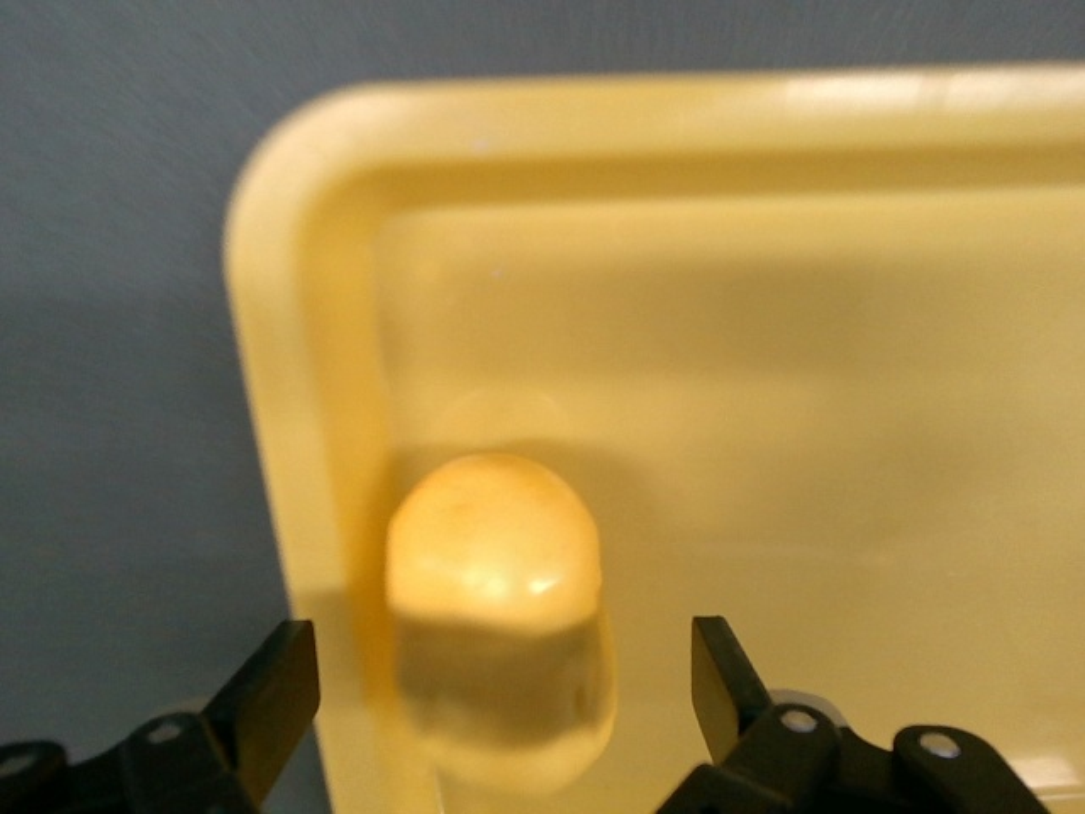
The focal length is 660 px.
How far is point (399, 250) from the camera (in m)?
0.16
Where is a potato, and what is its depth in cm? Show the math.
Position in the image: (492, 594)
Endpoints: (482, 456), (512, 763)
Size in pixels = √((512 − 482)² + (763 − 456)²) = 308 px
True size ≈ 7.9 cm
Depth = focal length × true size / size in pixels = 660 × 7.9 / 308 = 16.9 cm
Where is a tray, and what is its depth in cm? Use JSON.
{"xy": [763, 340], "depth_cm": 17.6}
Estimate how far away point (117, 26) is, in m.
0.15
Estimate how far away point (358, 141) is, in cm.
13.4
